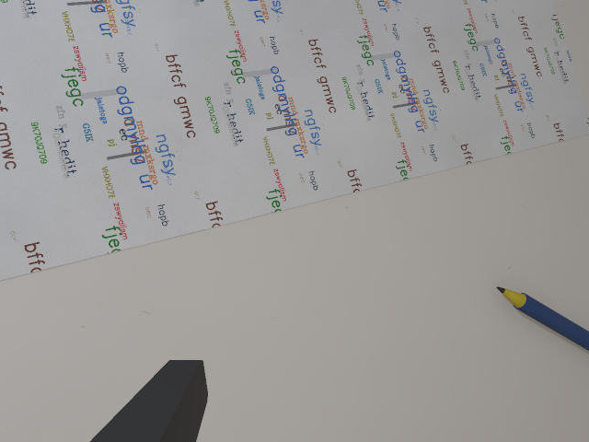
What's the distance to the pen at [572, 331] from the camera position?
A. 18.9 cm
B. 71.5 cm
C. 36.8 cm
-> A. 18.9 cm
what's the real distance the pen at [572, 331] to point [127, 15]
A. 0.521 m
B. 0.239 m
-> B. 0.239 m
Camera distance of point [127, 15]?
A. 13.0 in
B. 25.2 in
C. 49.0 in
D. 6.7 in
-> D. 6.7 in
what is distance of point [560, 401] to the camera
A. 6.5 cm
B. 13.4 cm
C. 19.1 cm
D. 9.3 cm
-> C. 19.1 cm
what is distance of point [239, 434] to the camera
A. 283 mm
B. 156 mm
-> B. 156 mm
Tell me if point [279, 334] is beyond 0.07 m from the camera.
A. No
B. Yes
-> B. Yes
